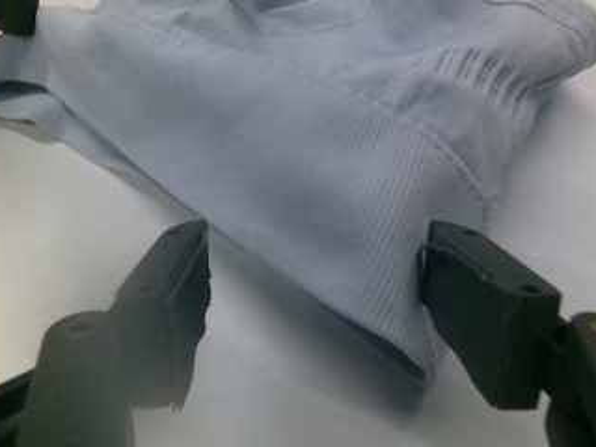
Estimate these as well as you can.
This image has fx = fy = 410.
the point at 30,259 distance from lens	0.166 m
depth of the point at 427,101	0.108 m
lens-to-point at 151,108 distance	0.163 m
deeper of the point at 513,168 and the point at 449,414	the point at 513,168
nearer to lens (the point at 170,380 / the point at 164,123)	the point at 170,380
